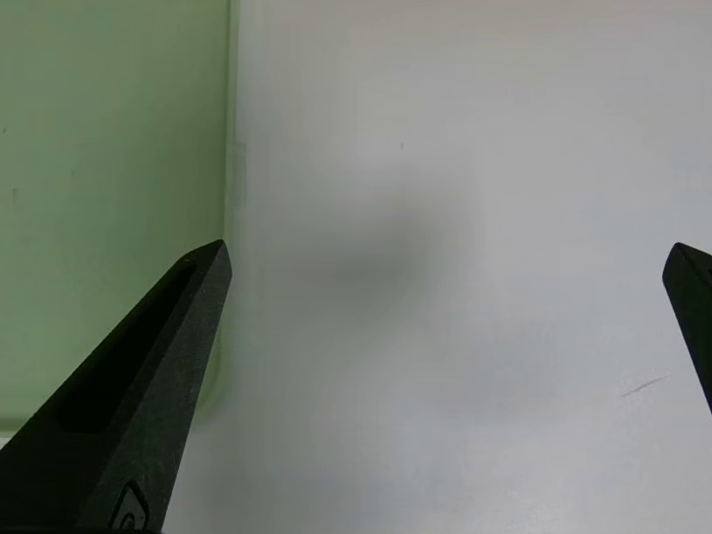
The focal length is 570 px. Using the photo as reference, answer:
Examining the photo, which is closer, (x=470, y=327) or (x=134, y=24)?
(x=470, y=327)

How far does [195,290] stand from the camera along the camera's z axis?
102 mm

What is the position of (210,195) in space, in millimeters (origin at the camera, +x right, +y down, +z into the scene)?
(-71, -35, 285)

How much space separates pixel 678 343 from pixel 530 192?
0.103 metres

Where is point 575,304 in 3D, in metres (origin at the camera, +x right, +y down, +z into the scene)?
(0.107, 0.018, 0.270)

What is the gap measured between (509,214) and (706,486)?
161 millimetres

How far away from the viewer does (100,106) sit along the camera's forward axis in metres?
0.293

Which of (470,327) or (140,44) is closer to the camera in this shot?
(470,327)

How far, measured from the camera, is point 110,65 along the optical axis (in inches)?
11.65

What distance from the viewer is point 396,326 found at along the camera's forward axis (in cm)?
27.3

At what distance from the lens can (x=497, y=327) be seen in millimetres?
270

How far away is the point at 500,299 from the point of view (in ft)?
0.892

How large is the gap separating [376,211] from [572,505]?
0.169 metres

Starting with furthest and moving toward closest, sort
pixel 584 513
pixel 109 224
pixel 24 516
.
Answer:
pixel 109 224 > pixel 584 513 > pixel 24 516

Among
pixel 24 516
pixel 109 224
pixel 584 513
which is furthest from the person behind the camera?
pixel 109 224

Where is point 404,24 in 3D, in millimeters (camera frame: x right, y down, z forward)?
(25, -124, 293)

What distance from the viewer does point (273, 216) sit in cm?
28.3

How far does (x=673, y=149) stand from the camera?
27.7 centimetres

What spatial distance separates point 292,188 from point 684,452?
229mm

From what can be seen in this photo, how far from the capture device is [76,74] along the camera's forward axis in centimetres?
29.6

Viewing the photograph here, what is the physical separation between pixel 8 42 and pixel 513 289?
0.923 feet

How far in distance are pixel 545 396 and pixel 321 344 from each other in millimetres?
111

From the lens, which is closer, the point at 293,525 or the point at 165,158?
the point at 293,525
